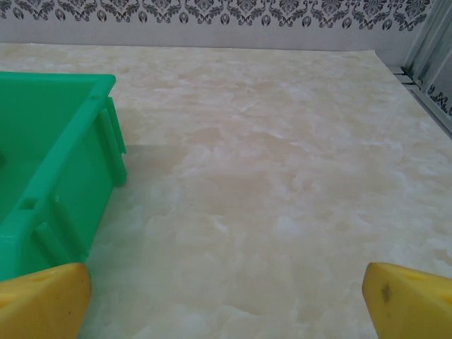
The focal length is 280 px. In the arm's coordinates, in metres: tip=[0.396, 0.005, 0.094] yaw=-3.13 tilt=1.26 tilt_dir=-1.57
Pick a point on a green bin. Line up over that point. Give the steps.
Green bin: at (61, 143)
Spot straight below the gripper: below the image
Offset right in the image ≈ -0.085 m
Offset up in the image ≈ 0.072 m
Image right, in the arm's axes = (cos(yaw), sin(yaw)) = (cos(-3.13), sin(-3.13)) = (-1.000, -0.012)
Image up, in the arm's axes = (-sin(yaw), cos(yaw)) = (0.012, -1.000)
Move = offset right × image right + offset up × image up = -0.085 × (-1.000, -0.012) + 0.072 × (0.012, -1.000) = (0.086, -0.071) m
Goal = tip + move = (0.396, 0.005) + (0.086, -0.071) = (0.482, -0.066) m
Distance to move = √(0.086² + (-0.071)²) = 0.112 m
Lined up before moving (within 0.02 m)? 0.112 ≥ 0.02, so no
